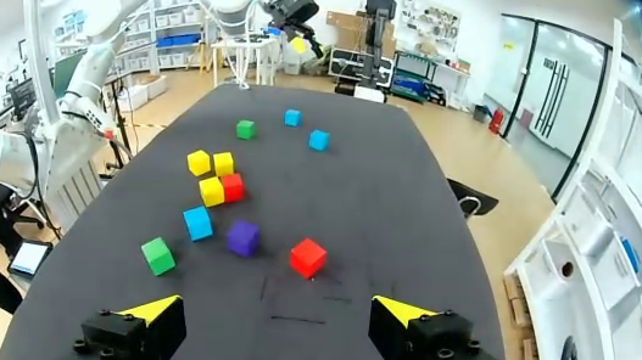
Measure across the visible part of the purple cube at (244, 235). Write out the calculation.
Real size: about 4.0 cm
Edges: (237, 253), (249, 224)
Size in pixels = sqrt((249 - 237)^2 + (253 - 224)^2) = 31 px
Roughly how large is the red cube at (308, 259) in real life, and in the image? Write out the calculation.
Real size: about 3.9 cm
Edges: (295, 248), (321, 269)
Size in pixels = sqrt((321 - 295)^2 + (269 - 248)^2) = 33 px
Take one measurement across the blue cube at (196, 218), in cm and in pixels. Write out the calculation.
Real size: about 4.0 cm
Edges: (193, 208), (203, 237)
Size in pixels = sqrt((203 - 193)^2 + (237 - 208)^2) = 31 px
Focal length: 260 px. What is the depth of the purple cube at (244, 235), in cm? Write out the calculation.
Depth = focal length * real size / size in pixels = 260 * 4.0 / 31 = 33.5 cm
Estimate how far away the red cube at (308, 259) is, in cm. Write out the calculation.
Depth = focal length * real size / size in pixels = 260 * 3.9 / 33 = 30.7 cm
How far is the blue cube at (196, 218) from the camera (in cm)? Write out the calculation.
Depth = focal length * real size / size in pixels = 260 * 4.0 / 31 = 33.5 cm
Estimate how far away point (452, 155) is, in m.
2.260
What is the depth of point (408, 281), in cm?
29.7
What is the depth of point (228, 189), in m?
0.377
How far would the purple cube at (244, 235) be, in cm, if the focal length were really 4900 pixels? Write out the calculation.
Depth = focal length * real size / size in pixels = 4900 * 4.0 / 31 = 632.3 cm
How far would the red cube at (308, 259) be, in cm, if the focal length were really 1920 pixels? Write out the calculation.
Depth = focal length * real size / size in pixels = 1920 * 3.9 / 33 = 226.9 cm
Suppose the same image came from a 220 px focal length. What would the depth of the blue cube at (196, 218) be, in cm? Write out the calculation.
Depth = focal length * real size / size in pixels = 220 * 4.0 / 31 = 28.4 cm
